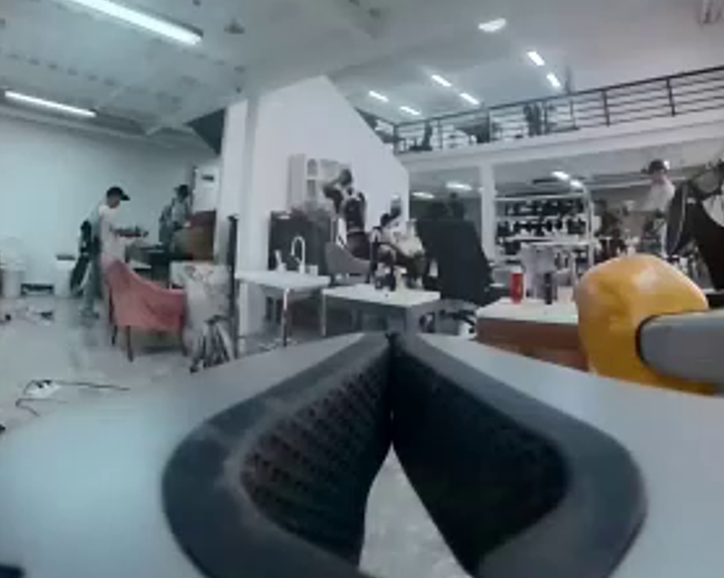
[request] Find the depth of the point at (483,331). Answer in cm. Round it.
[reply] 210 cm
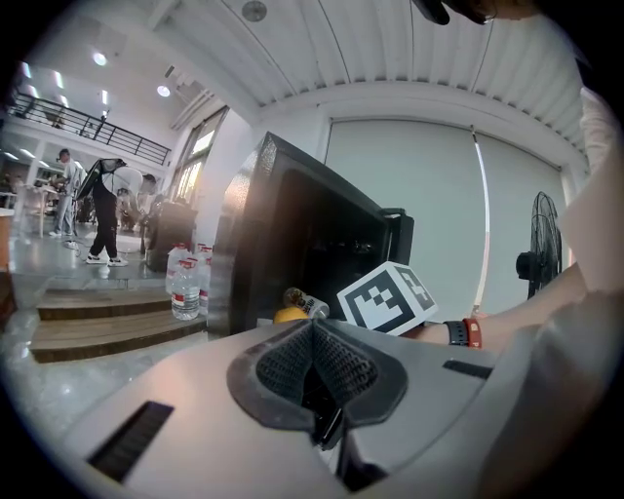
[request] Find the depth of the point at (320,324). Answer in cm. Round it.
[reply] 10 cm
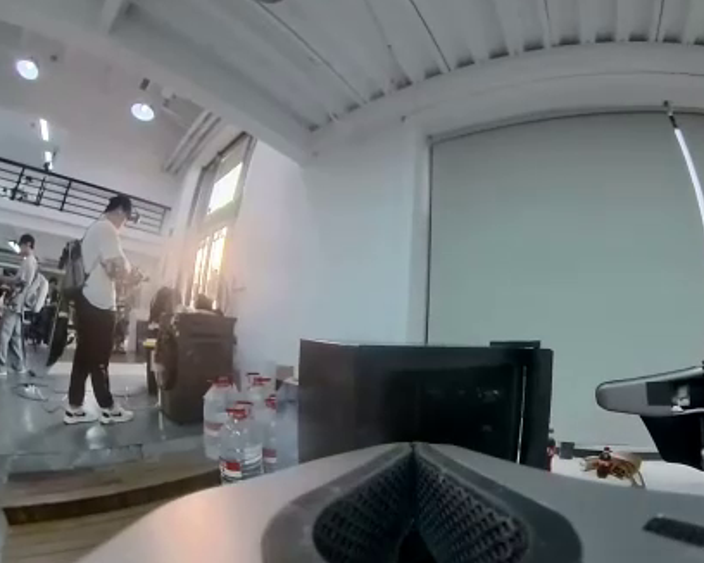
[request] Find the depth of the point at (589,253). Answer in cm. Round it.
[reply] 114 cm
